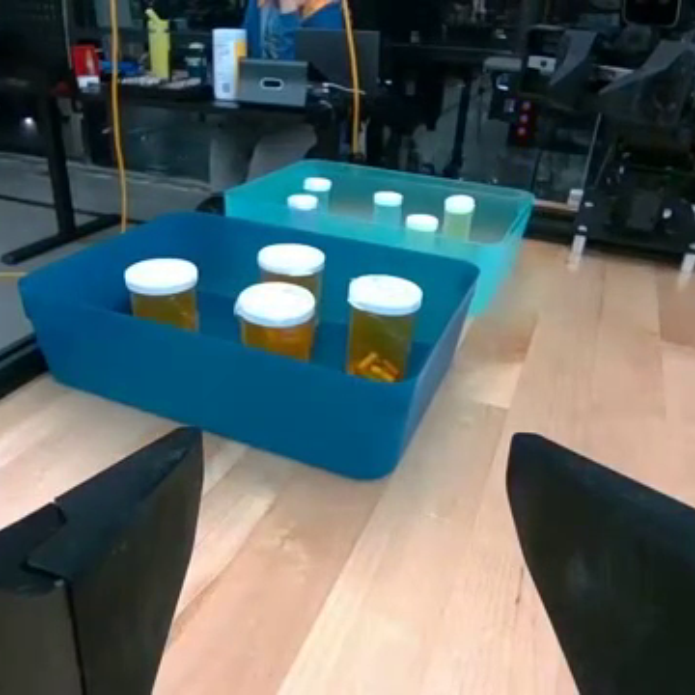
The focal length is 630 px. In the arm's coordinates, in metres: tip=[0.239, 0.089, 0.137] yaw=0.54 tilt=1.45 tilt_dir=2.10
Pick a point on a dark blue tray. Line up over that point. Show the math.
Dark blue tray: pixel (319, 416)
Spot straight below the gripper: below the image
Gap right in the image ~ 0.005 m
Gap up in the image ~ 0.182 m
Image right, in the arm's axes = (cos(yaw), sin(yaw)) = (cos(0.54), sin(0.54)) = (0.858, 0.514)
Image up, in the arm's axes = (-sin(yaw), cos(yaw)) = (-0.514, 0.858)
Move = gap right * image right + gap up * image up = 0.005 * (0.858, 0.514) + 0.182 * (-0.514, 0.858) = (-0.089, 0.159) m
Target = tip + move = (0.239, 0.089) + (-0.089, 0.159) = (0.150, 0.248) m
Distance to move = sqrt((-0.089)**2 + 0.159**2) = 0.182 m
Lined up to begin with (within 0.02 m)? 0.182 >= 0.02, so no
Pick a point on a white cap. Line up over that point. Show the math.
White cap: pixel (383, 296)
Spot straight below the gripper: below the image
Gap right in the image ~ 0.044 m
Gap up in the image ~ 0.265 m
Image right, in the arm's axes = (cos(yaw), sin(yaw)) = (cos(0.54), sin(0.54)) = (0.858, 0.514)
Image up, in the arm's axes = (-sin(yaw), cos(yaw)) = (-0.514, 0.858)
Move = gap right * image right + gap up * image up = 0.044 * (0.858, 0.514) + 0.265 * (-0.514, 0.858) = (-0.098, 0.250) m
Target = tip + move = (0.239, 0.089) + (-0.098, 0.250) = (0.141, 0.339) m
Distance to move = sqrt((-0.098)**2 + 0.250**2) = 0.269 m
Lined up to begin with (within 0.02 m)? 0.269 >= 0.02, so no
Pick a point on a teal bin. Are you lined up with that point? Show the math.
Teal bin: pixel (485, 250)
Spot straight below the gripper: below the image
Gap right in the image ~ 0.135 m
Gap up in the image ~ 0.376 m
Image right, in the arm's axes = (cos(yaw), sin(yaw)) = (cos(0.54), sin(0.54)) = (0.858, 0.514)
Image up, in the arm's axes = (-sin(yaw), cos(yaw)) = (-0.514, 0.858)
Move = gap right * image right + gap up * image up = 0.135 * (0.858, 0.514) + 0.376 * (-0.514, 0.858) = (-0.077, 0.392) m
Target = tip + move = (0.239, 0.089) + (-0.077, 0.392) = (0.162, 0.481) m
Distance to move = sqrt((-0.077)**2 + 0.392**2) = 0.399 m
Lined up (within 0.02 m)? 0.399 >= 0.02, so no
